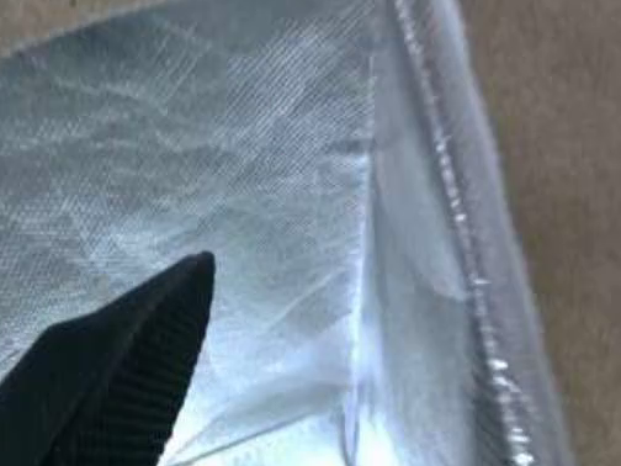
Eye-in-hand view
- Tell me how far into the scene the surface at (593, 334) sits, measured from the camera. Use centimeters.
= 35.7
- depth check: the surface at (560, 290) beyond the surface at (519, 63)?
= no
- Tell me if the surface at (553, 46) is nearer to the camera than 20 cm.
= no
